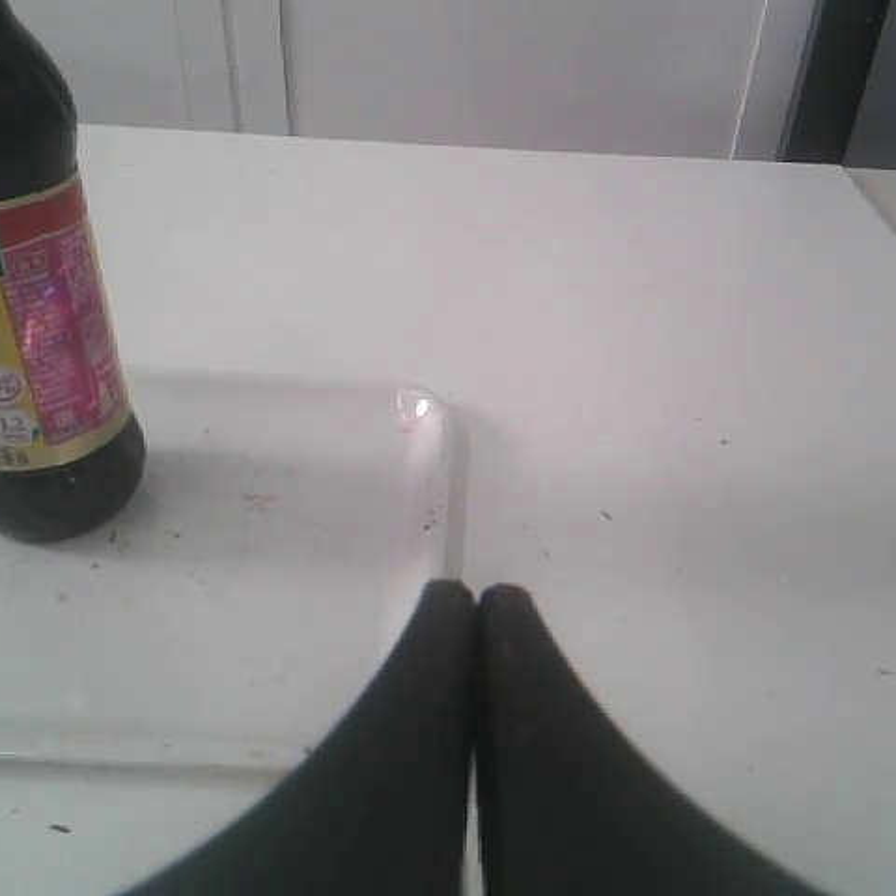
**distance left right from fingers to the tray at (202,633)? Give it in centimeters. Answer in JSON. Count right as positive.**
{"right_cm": -9.1}

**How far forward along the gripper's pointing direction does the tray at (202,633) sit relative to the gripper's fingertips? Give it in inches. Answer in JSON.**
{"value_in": 6.7}

